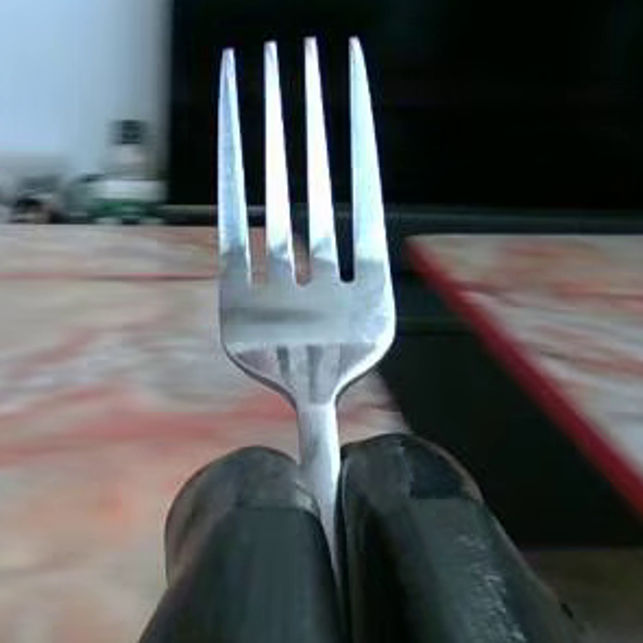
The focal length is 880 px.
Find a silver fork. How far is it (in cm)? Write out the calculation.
Pixel: (310, 336)
Endpoints: (221, 307), (393, 299)
Span in pixels = √((393 − 221)² + (307 − 299)²) = 172 px
Actual span ≈ 2.4 cm
Distance = focal length × actual span / span in pixels = 880 × 2.4 / 172 = 12.3 cm
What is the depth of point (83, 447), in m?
0.417
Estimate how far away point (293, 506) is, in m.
0.079
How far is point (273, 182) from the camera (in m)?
0.137
